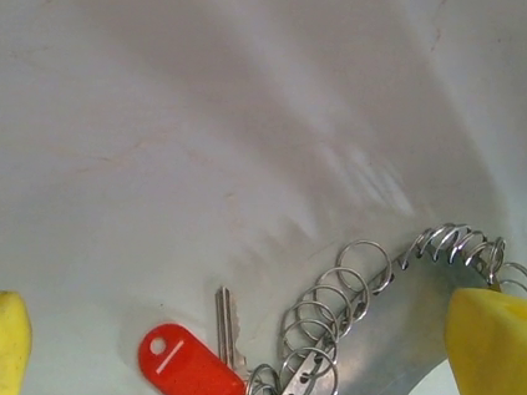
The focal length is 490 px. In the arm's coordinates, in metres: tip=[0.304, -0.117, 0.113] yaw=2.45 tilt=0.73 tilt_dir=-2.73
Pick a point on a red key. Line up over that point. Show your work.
Red key: pixel (191, 378)
Spot straight below the gripper: (138, 275)
Gap right in the picture ≈ 0.020 m
Gap up in the picture ≈ -0.038 m
Picture right, in the arm's axes = (cos(yaw), sin(yaw)) = (cos(2.45), sin(2.45)) = (-0.770, 0.638)
Picture up, in the arm's axes = (-sin(yaw), cos(yaw)) = (-0.638, -0.770)
Move = gap right * picture right + gap up * picture up = 0.020 * (-0.770, 0.638) + (-0.038) * (-0.638, -0.770) = (0.009, 0.042) m
New position = tip + move = (0.304, -0.117) + (0.009, 0.042) = (0.313, -0.075) m
Length of the move = sqrt(0.009^2 + 0.042^2) = 0.043 m
Lined up to begin with (within 0.02 m)? 0.043 >= 0.02, so no
